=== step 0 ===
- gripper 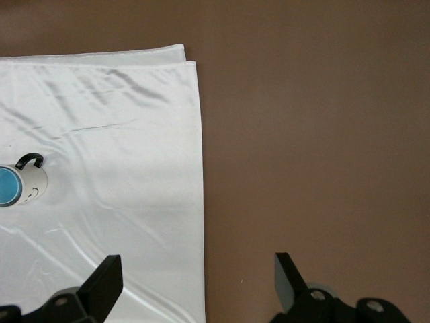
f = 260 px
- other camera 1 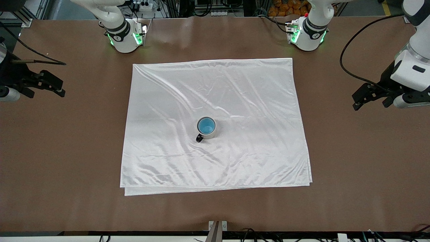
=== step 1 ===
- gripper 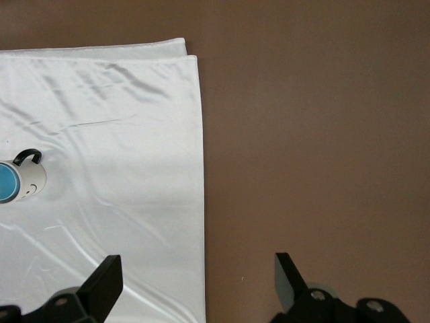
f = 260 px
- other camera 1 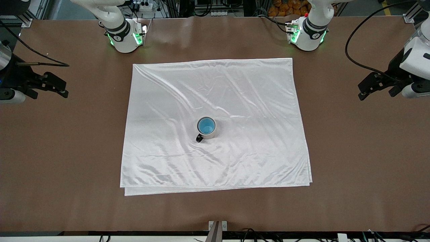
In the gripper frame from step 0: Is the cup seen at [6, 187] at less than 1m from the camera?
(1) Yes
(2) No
(1) Yes
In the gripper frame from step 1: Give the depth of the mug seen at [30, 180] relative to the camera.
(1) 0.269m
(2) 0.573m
(2) 0.573m
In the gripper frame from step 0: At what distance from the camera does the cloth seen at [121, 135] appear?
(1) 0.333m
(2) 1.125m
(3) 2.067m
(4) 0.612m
(4) 0.612m
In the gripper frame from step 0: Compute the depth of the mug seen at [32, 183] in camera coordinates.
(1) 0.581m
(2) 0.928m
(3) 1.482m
(1) 0.581m
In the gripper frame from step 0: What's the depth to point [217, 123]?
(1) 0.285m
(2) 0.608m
(2) 0.608m
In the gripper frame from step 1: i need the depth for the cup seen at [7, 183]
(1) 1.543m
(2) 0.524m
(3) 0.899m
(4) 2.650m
(2) 0.524m
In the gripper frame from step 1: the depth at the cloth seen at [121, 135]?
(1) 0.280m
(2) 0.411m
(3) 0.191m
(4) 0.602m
(4) 0.602m
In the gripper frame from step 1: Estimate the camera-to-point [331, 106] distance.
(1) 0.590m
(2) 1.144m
(1) 0.590m
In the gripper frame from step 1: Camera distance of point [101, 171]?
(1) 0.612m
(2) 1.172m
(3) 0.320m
(1) 0.612m
